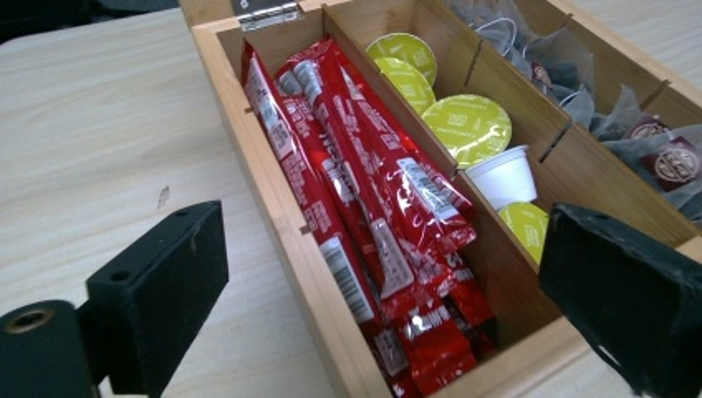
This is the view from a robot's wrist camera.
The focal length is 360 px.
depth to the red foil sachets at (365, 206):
6 inches.
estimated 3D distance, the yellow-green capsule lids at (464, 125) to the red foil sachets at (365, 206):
4 inches.
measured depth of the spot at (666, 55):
13 inches.
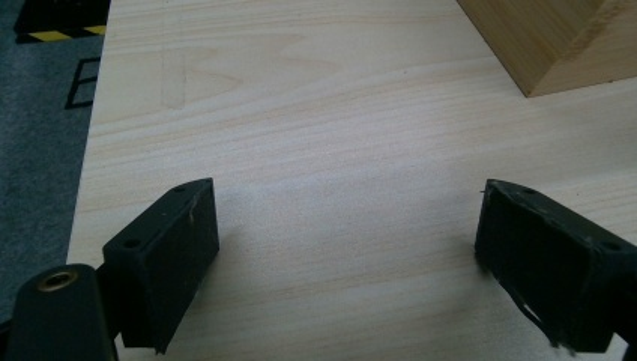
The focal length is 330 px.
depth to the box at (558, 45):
4 inches.
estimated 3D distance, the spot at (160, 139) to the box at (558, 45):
6 inches.
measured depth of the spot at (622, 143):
5 inches.
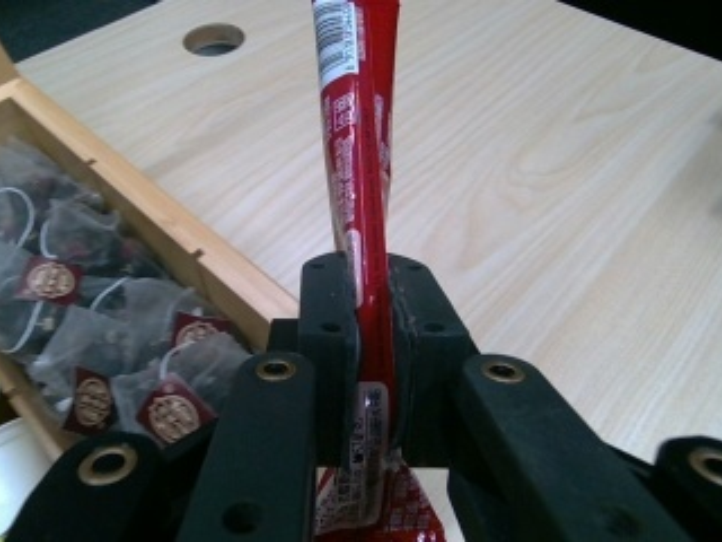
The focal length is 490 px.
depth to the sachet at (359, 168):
4 inches.
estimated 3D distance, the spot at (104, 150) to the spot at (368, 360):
7 inches.
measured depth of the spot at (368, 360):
4 inches.
